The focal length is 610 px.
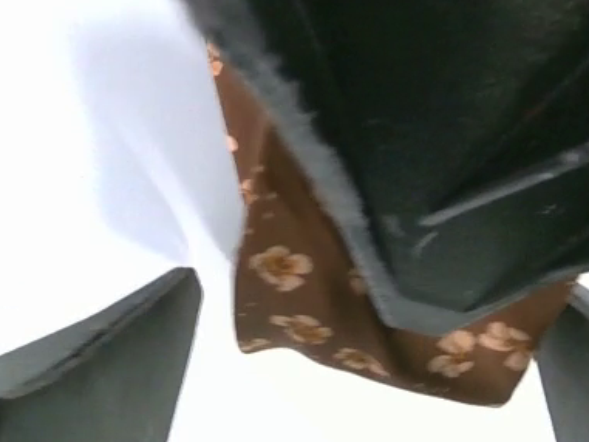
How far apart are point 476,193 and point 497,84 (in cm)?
1.6

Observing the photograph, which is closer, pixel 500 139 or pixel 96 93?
pixel 500 139

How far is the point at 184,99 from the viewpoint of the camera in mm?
146

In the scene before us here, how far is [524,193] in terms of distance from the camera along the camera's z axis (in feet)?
0.21

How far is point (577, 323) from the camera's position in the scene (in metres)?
0.11

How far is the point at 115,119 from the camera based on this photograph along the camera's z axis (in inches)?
5.96

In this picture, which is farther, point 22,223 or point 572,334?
point 22,223

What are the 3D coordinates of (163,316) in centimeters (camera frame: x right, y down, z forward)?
(-2.7, 2.0, 13.0)

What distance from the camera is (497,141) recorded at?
59 millimetres

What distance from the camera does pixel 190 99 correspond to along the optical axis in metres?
0.15

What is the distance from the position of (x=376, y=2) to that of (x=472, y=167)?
22 millimetres

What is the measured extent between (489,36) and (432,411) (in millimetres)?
136

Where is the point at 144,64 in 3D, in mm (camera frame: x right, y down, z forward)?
(-35, -37, 145)

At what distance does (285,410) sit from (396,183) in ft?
0.40

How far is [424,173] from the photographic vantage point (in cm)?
6.5

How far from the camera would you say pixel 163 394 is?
130 mm

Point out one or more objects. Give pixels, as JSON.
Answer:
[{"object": "brown tie", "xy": [300, 297]}]

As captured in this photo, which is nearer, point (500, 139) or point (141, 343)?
point (500, 139)
